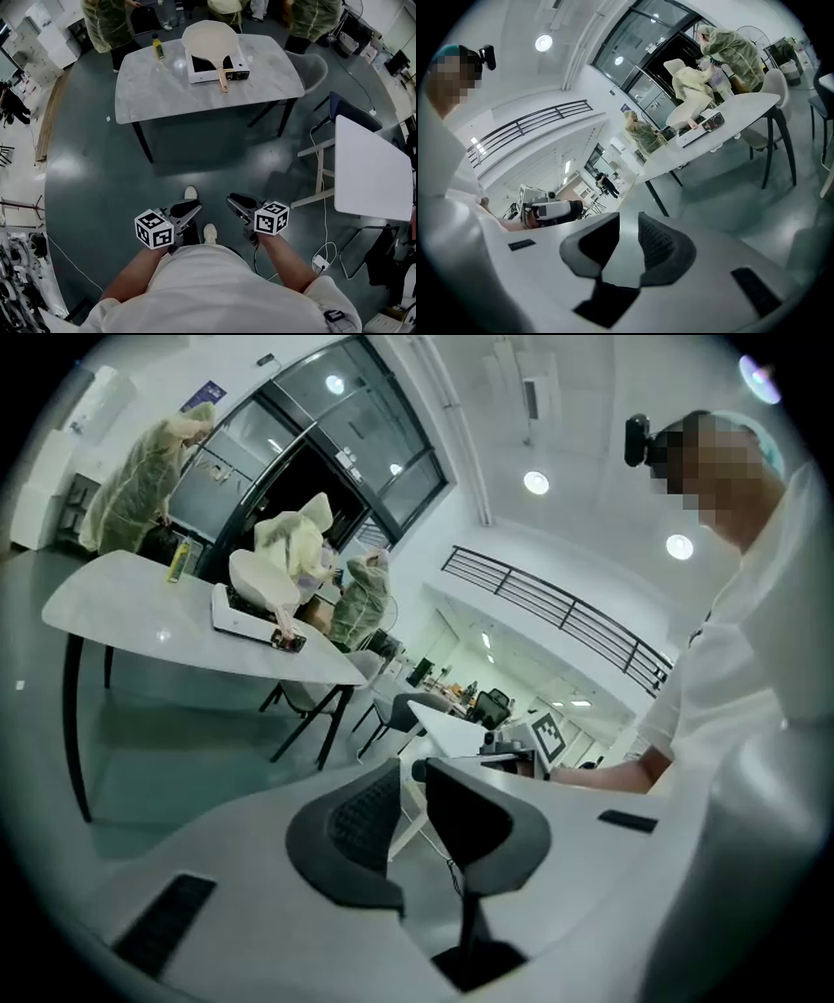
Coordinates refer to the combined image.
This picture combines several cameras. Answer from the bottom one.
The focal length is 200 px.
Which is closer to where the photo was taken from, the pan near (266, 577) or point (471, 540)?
the pan near (266, 577)

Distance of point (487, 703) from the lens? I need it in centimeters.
269.6 cm

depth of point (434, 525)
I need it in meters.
3.667 m

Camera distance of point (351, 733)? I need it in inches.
71.3 in

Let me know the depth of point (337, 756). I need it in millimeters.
1424 mm

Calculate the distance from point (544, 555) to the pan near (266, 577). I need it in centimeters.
510.9 cm

